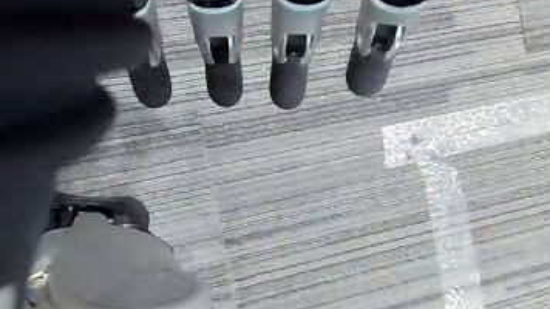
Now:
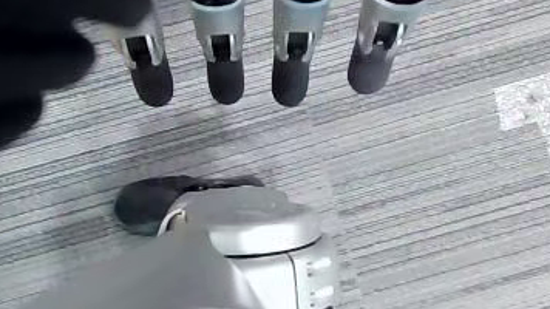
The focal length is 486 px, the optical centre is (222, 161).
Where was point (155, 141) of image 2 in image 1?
hidden
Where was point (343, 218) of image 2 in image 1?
[229, 247]
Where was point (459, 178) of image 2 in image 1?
[344, 212]
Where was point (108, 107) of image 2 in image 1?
out of view
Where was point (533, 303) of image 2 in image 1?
out of view
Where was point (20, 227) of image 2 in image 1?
out of view
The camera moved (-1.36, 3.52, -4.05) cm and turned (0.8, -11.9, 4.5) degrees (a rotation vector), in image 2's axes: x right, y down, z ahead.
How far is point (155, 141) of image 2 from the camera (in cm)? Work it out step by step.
In image 1: hidden, so can't triangulate
Depth by eye ~ 59.9 cm
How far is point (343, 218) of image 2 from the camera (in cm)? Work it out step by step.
In image 1: (229, 247)
Lens distortion: small
With the camera's turn undone = (229, 247) rotated by (-0.8, 11.9, -4.5) degrees = (339, 252)
Parallax in y = 252 - 218 = 34 px
Pixels from centre = 252 - 161 = 91 px
Depth = (focal length * move down - pixels from centre * move ahead) / parallax = (486 * 3.52 - 91 * (-4.05)) / 34 = (1710.72 - (-368.55)) / 34 = 2079.27 / 34 = 61.2 cm
